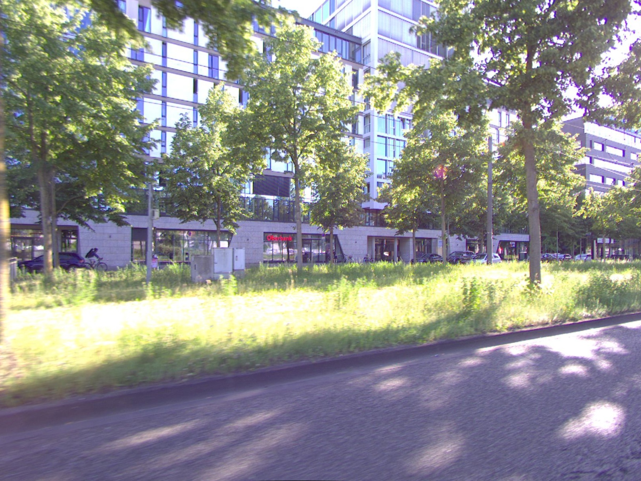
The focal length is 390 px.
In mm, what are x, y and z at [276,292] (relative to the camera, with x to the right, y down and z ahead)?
(-1179, 1322, 10351)

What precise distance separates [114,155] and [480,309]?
12.7m

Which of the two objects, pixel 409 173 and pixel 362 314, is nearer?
pixel 362 314

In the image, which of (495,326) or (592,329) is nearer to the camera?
(495,326)

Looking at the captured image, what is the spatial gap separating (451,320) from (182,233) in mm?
37663

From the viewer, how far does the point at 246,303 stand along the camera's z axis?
8.49 meters

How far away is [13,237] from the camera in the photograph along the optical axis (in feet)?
112

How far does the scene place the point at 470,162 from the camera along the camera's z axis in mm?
24770

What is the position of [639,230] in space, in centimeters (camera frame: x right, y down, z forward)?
(5061, -147, 6530)

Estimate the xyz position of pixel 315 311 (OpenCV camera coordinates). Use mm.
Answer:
(-91, 1170, 6791)

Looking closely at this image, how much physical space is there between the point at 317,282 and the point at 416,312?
6567 mm

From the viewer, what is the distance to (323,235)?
149 ft

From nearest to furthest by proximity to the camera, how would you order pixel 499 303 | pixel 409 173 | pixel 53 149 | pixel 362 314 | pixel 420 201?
pixel 362 314
pixel 499 303
pixel 53 149
pixel 409 173
pixel 420 201

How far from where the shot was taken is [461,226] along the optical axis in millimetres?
43416

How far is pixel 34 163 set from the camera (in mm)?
23917

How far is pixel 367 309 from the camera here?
714 centimetres

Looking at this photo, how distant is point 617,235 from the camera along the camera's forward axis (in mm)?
59394

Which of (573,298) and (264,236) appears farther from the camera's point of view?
(264,236)

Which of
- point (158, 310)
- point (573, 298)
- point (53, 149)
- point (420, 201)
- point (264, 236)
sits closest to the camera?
point (158, 310)

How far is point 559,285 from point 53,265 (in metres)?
15.8

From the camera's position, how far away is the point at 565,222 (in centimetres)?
4847

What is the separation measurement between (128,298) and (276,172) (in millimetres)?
37819

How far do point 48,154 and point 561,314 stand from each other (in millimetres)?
15296
